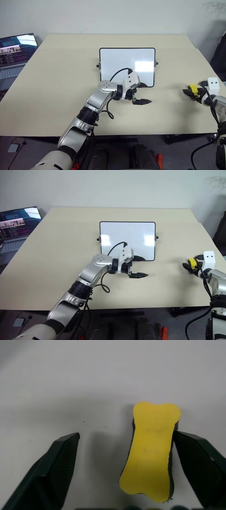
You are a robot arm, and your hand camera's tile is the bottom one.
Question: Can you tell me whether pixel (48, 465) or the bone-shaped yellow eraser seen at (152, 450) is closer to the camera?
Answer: Pixel (48, 465).

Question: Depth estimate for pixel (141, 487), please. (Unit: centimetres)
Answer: About 8.6 centimetres.

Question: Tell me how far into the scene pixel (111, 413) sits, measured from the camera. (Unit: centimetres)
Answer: About 12.3 centimetres.

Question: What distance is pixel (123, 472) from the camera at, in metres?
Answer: About 0.089 metres.

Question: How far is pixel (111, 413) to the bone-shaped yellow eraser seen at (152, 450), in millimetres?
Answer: About 49 millimetres.

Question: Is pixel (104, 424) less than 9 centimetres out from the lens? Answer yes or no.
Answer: No.

